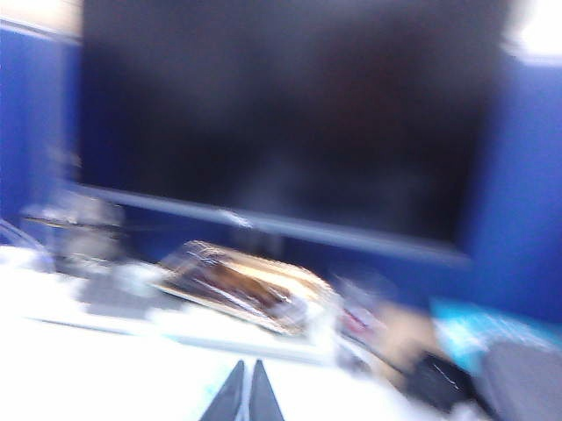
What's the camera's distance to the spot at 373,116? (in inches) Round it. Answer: around 20 inches
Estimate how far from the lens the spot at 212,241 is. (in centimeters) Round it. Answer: around 77 centimeters
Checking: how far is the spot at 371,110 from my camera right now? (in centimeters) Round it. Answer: around 50 centimeters
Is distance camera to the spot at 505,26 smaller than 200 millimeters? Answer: no
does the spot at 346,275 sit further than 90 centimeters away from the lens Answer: no
